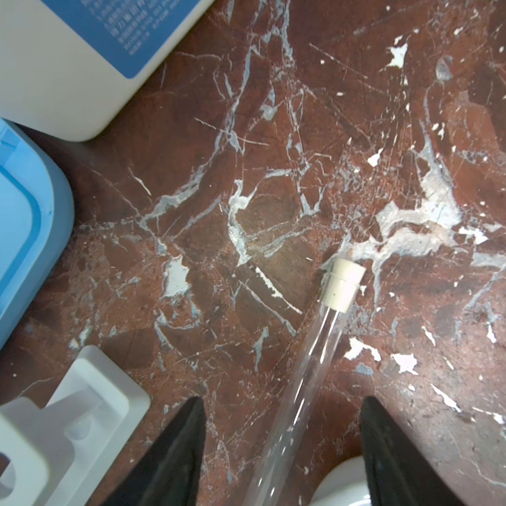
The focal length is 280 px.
Horizontally, the gripped tube is offset from the gripper to the right.
Looking through the camera, the gripped tube is about 5.6 inches away.
